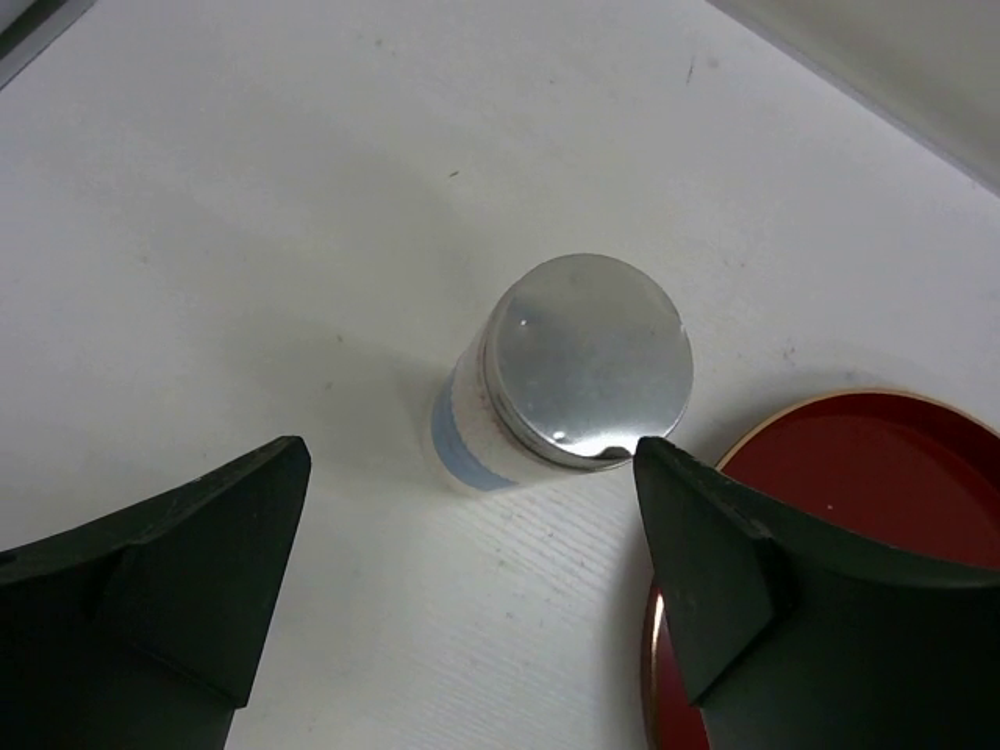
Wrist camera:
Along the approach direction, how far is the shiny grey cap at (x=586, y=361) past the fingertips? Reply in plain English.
The forward offset of the shiny grey cap at (x=586, y=361) from the gripper's fingertips along the approach axis is 0.024 m.
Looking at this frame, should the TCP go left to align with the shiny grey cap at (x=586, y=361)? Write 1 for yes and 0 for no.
0
